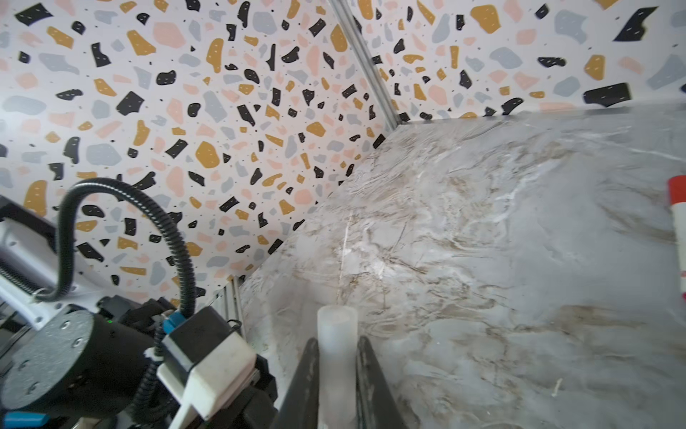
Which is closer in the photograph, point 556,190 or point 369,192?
point 556,190

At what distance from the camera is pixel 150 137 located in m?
0.598

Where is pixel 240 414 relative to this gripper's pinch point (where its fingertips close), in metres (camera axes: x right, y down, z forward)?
(-0.071, 0.090, 0.084)

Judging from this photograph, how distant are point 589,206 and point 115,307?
56.9cm

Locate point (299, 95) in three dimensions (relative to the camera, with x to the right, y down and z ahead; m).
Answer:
(-0.114, -0.328, 0.724)

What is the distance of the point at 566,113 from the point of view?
17.34 inches

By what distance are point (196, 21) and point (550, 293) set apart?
2.764 ft

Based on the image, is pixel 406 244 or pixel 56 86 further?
pixel 56 86

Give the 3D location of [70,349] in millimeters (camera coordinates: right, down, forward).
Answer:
(-178, 85, 160)

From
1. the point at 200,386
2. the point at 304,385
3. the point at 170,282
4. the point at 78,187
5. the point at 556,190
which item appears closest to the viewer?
the point at 304,385

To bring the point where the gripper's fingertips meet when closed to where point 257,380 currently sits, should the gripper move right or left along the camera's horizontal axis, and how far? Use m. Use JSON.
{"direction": "left", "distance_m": 0.070}

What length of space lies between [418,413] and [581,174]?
37.3cm

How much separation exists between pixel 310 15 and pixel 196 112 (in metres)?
0.405

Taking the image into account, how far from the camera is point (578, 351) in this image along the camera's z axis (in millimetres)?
229

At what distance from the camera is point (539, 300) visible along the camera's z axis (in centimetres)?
27.2

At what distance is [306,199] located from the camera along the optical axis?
2.636ft

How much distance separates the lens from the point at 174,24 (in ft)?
1.872

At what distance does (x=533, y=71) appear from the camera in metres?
0.466

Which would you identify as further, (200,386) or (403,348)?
(403,348)

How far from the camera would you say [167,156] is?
621mm

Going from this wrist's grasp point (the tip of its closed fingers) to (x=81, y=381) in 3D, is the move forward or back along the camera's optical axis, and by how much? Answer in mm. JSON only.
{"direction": "forward", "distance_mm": 63}

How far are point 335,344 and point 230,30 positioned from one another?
2.520ft

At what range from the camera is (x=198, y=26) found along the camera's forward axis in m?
0.589

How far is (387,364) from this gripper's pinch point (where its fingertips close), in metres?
0.272

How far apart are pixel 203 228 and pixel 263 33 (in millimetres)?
529

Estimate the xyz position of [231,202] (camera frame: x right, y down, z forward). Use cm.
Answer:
(-31.3, -2.6, 70.8)

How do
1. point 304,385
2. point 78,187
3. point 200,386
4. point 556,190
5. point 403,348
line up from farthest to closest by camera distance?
1. point 556,190
2. point 403,348
3. point 78,187
4. point 200,386
5. point 304,385
